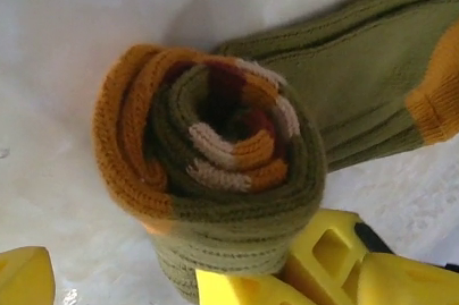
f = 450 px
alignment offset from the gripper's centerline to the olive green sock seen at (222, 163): 0.3 centimetres to the right, 2.2 centimetres up
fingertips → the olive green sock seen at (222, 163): 2.4 centimetres
